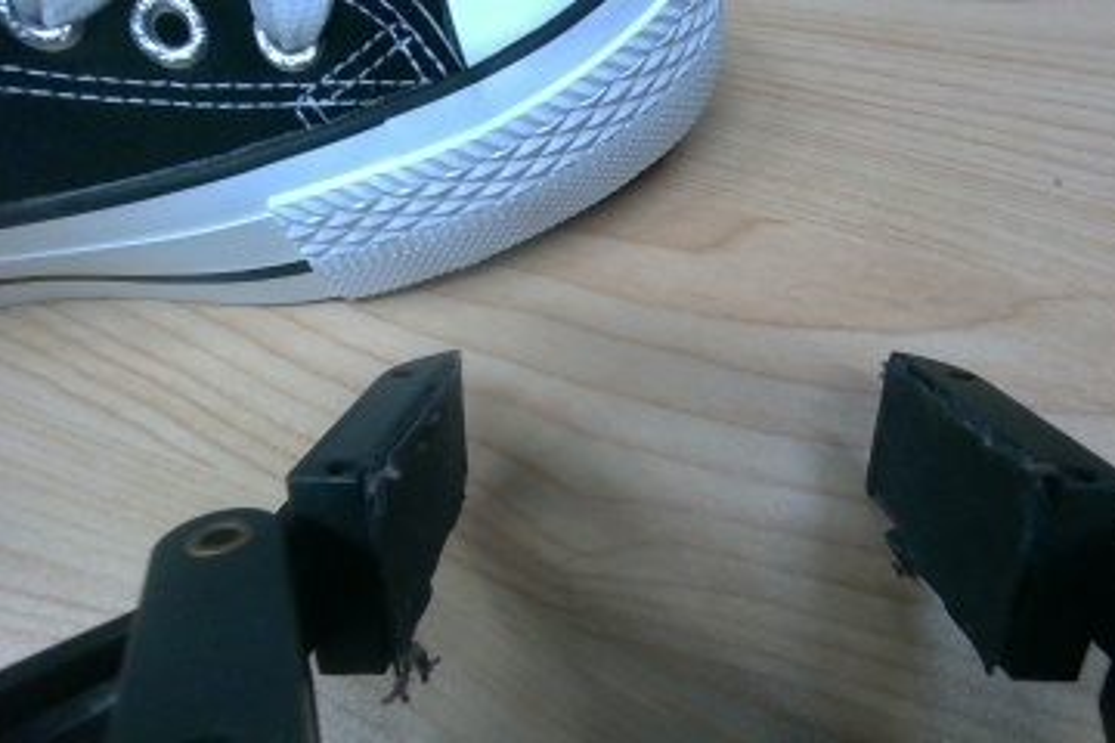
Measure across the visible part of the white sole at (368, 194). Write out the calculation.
Physical size ~ 13.3 cm
Opposite edges: (87, 296), (716, 69)
Apparent size = sqrt((716 - 87)**2 + (296 - 69)**2) = 669 px
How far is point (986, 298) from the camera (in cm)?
12.5
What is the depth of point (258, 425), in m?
0.120
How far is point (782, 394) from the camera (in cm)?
11.7
